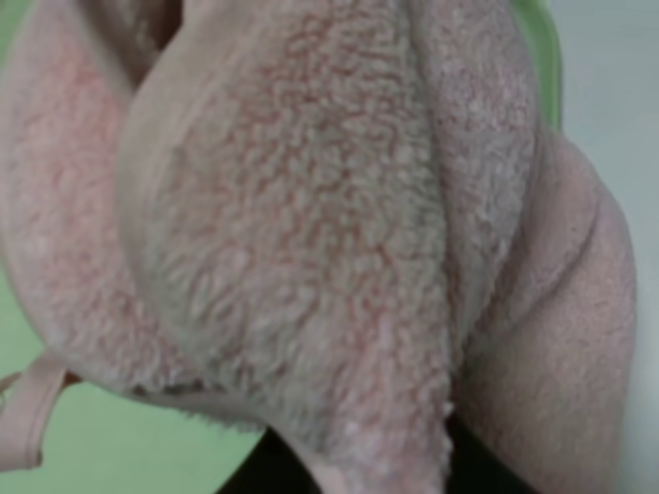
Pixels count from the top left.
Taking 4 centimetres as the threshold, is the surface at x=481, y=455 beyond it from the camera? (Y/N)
Y.
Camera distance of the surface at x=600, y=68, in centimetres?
29.1 centimetres.
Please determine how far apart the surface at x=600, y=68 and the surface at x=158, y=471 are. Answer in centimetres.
26.1 centimetres.
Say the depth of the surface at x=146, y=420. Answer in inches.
9.9 inches.
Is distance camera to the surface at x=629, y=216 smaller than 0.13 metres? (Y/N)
N.
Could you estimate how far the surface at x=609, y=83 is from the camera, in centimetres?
29.0 centimetres.
